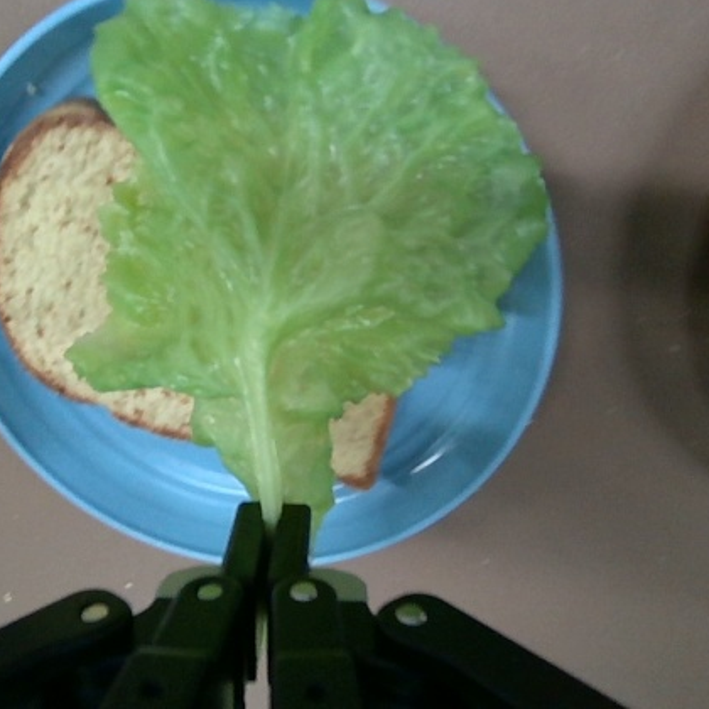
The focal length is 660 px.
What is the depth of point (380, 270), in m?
0.142
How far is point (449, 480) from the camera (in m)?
0.224
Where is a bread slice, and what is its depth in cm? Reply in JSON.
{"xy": [53, 262], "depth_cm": 20.7}
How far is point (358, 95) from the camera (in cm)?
13.8
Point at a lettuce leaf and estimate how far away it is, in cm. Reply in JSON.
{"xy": [308, 221], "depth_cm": 14.0}
